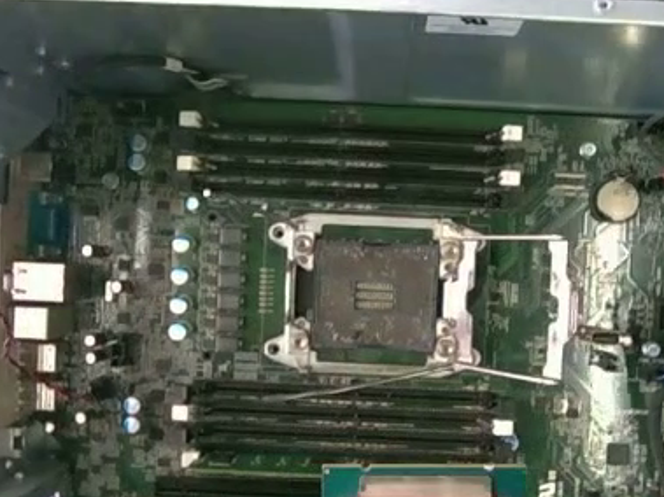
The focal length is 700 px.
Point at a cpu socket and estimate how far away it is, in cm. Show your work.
Pixel: (375, 284)
Opposite edges: (286, 292), (466, 297)
Span in the image = √((466 - 286)² + (297 - 292)²) = 180 px
True span ≈ 8.5 cm
Distance = focal length × true span / span in the image = 700 × 8.5 / 180 = 33.1 cm
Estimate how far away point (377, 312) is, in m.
0.332
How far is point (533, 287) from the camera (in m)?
0.335
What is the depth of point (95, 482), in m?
0.335
